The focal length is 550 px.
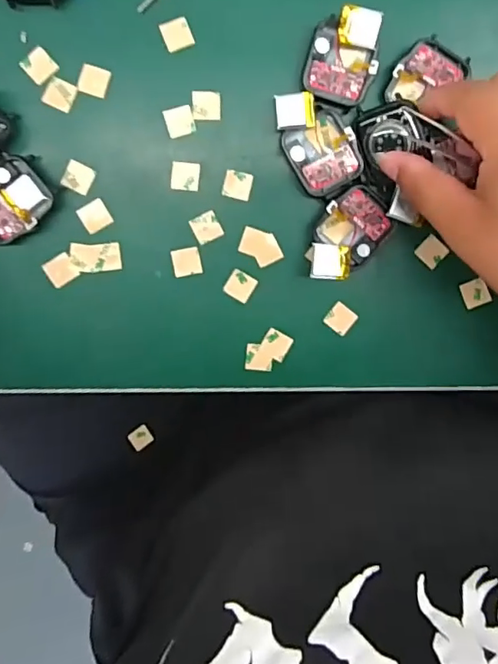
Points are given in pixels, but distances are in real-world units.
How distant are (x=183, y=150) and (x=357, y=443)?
0.20m

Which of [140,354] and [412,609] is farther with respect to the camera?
[140,354]

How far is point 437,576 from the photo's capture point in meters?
0.26

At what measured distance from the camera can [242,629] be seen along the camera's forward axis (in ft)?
0.86

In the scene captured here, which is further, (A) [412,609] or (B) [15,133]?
(B) [15,133]

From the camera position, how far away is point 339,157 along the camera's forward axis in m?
0.29

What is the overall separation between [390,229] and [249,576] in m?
0.19

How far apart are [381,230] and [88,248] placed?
0.17 m

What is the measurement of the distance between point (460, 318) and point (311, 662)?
191mm

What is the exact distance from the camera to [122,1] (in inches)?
10.74

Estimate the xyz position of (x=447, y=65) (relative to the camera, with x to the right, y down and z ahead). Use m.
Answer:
(0.110, -0.150, 0.272)

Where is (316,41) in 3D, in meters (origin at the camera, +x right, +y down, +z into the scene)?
(0.037, -0.162, 0.271)

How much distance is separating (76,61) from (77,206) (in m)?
0.08

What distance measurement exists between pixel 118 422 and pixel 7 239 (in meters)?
0.20

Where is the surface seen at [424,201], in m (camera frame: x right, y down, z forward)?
(0.087, -0.068, 0.259)

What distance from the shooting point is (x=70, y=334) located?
1.071ft

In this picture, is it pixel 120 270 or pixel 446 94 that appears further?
pixel 120 270

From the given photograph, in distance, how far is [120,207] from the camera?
306mm

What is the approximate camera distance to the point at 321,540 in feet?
0.96

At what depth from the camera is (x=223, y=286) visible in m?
0.32

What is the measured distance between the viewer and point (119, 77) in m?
0.29
